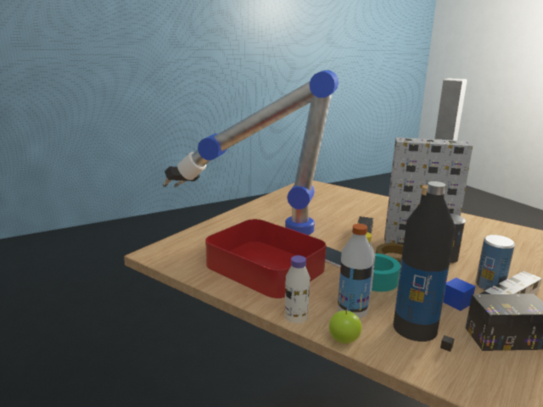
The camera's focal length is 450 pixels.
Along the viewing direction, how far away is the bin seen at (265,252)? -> 48.2 inches
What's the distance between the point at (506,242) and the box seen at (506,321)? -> 10.2 inches
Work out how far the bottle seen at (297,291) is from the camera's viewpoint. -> 35.4 inches
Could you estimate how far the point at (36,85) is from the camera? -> 100.7 inches
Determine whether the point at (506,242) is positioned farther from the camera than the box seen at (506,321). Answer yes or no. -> yes
